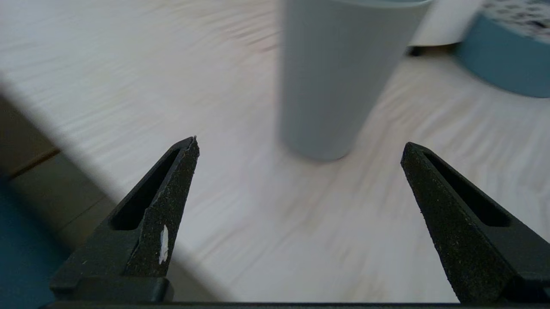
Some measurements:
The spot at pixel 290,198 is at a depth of 19.1 cm.
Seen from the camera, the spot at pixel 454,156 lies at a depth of 22.7 cm.
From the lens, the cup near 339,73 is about 15.2 cm away.
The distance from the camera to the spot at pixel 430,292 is 15.7 cm.
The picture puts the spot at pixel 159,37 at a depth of 32.2 cm.
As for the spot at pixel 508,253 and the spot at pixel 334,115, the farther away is the spot at pixel 334,115.
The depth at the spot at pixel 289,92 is 17.9 cm.
